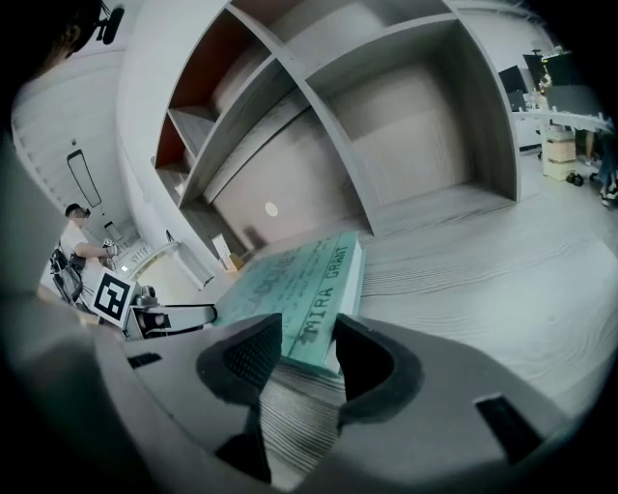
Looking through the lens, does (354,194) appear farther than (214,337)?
Yes

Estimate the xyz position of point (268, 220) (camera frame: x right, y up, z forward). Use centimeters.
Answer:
(-14.0, 8.5, 49.2)

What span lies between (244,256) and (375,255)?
21.50 inches

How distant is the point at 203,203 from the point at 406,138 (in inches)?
28.73

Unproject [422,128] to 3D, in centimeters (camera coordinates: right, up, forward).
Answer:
(21.9, 22.5, 19.3)

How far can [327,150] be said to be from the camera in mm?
293

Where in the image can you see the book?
(299, 286)

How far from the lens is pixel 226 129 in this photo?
0.795 ft

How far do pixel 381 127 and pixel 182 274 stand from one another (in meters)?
1.68

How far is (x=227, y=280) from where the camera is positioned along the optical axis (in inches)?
18.29

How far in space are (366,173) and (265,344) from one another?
336 mm

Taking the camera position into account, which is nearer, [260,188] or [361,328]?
[361,328]

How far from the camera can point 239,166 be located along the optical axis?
39.4 centimetres

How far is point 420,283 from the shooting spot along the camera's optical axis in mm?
134

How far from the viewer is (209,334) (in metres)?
0.07

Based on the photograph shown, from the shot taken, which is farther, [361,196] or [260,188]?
[260,188]

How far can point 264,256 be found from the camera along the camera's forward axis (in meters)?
0.47

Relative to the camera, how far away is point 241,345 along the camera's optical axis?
0.07m
